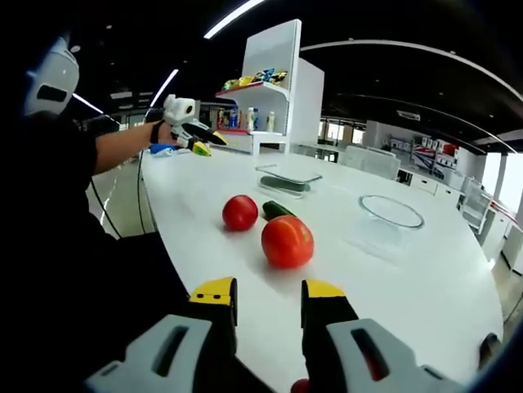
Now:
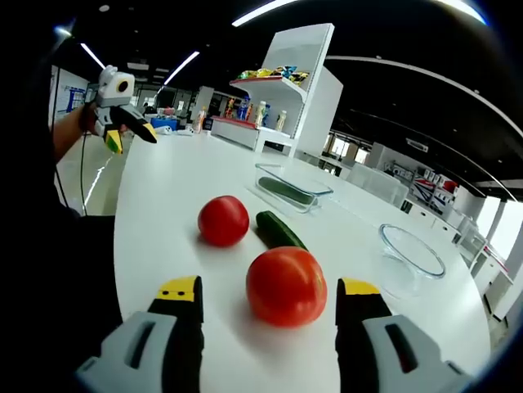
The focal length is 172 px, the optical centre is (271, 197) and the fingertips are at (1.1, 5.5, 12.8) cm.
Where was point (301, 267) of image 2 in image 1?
[293, 227]
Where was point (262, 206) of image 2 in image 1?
[266, 198]
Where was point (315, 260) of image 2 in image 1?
[302, 222]
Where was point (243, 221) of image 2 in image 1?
[254, 210]
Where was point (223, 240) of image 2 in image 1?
[242, 225]
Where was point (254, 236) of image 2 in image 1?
[264, 220]
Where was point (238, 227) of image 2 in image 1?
[251, 215]
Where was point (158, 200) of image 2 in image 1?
[186, 209]
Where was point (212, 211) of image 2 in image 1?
[231, 208]
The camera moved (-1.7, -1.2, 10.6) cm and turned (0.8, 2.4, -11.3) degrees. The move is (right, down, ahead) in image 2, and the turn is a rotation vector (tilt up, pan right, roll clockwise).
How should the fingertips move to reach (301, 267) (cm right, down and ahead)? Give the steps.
In image 1: (293, 227)
Lens distortion: too large to triangulate
Depth ≈ 12.5 cm
Right of the camera ≈ 2.3 cm
Down from the camera ≈ 5.5 cm
Offset = (right, down, depth) - fingertips = (2.3, 5.5, 12.5) - (1.1, 5.5, 12.8) = (1.2, 0.0, -0.3) cm
If I closed now, would that point be between the fingertips? yes
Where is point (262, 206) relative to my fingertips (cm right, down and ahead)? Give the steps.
In image 1: (266, 198)
Lens distortion: small
Without the rotation = (266, 198) rotated by (-0.8, -2.4, 11.3) degrees = (258, 199)
Shift in y = 199 - 206 = -7 px, too small to triangulate
Depth ≈ 37.8 cm
Right of the camera = (x - centre x) * depth / focal length = (262 - 271) * 37.8 / 172 = -2.0 cm
Down from the camera = (y - centre y) * depth / focal length = (206 - 197) * 37.8 / 172 = 2.0 cm
Offset = (right, down, depth) - fingertips = (-2.0, 2.0, 37.8) - (1.1, 5.5, 12.8) = (-3.1, -3.5, 25.0) cm
If I closed now, would that point be between the fingertips? no
